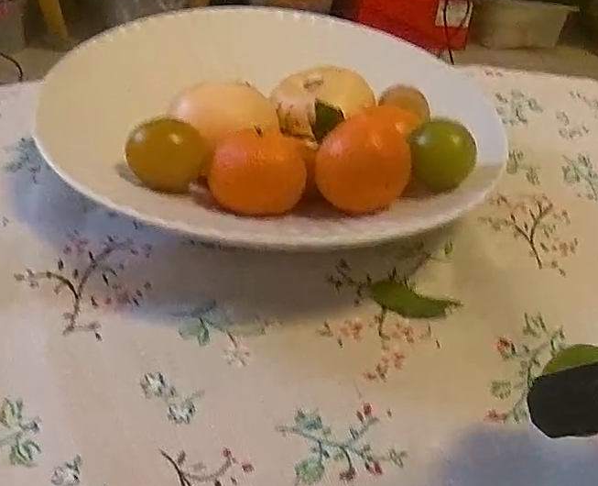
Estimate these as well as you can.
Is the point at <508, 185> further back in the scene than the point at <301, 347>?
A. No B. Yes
B
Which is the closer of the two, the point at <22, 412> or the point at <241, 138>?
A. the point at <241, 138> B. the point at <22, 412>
B
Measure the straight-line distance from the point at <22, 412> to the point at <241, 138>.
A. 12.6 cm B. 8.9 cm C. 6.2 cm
A
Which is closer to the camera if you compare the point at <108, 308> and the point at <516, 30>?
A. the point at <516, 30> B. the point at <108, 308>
B
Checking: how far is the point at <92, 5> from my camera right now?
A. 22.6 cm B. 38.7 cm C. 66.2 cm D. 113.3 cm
D
